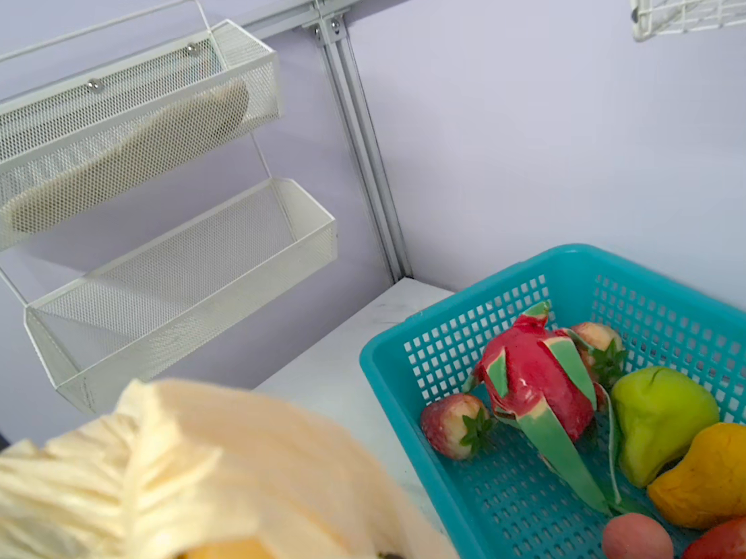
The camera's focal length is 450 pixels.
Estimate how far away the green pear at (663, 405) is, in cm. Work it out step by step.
Physical size: about 6.8 cm
Edge pixels: (623, 444), (691, 379)
Size in the image = sqrt((691 - 623)^2 + (444 - 379)^2) = 94 px
Depth = focal length * physical size / size in the image = 450 * 6.8 / 94 = 32.6 cm
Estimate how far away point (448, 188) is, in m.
0.617
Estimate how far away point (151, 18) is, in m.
0.507
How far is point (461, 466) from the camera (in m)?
0.429
